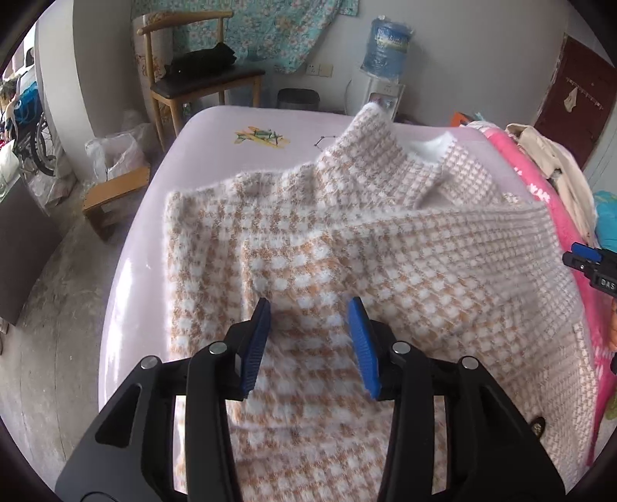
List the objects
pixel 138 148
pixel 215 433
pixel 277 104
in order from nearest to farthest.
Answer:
1. pixel 215 433
2. pixel 138 148
3. pixel 277 104

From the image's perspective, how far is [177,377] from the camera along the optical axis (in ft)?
0.214

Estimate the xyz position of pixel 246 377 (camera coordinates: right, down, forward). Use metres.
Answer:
(-0.022, 0.045, 0.070)

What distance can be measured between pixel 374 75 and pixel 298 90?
0.454m

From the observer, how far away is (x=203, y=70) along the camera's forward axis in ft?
2.029

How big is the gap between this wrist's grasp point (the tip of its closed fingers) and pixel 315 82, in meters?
1.457

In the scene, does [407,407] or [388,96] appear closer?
[407,407]

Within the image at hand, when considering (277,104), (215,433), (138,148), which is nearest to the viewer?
(215,433)

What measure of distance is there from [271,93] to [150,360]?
144.6 cm

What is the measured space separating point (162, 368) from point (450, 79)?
2.163 m

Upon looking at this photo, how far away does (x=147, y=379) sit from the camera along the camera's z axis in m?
0.056

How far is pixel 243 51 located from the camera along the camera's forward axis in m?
0.922

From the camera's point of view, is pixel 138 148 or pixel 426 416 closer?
pixel 426 416

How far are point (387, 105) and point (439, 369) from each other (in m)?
1.420

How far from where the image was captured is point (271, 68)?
3.417ft

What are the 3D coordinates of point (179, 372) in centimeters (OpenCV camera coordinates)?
(-4.7, 4.6, 6.7)

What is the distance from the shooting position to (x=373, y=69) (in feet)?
3.404

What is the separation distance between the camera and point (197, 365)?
2.59 inches

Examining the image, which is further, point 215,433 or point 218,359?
point 218,359

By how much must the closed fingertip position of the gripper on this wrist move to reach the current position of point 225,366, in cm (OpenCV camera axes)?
(-2.9, 0.7, -6.0)

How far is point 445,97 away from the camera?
1.392 metres

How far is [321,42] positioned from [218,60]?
68.9cm

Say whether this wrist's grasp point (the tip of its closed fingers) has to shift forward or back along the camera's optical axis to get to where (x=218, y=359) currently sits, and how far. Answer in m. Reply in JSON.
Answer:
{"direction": "back", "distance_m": 0.060}

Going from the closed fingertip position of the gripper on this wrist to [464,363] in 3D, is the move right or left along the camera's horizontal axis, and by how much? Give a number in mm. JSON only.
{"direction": "right", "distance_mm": 56}

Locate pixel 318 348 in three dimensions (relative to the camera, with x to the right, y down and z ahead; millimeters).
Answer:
(5, 57, 125)

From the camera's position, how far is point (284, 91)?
114.0 cm

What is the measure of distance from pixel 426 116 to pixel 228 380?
6.680ft
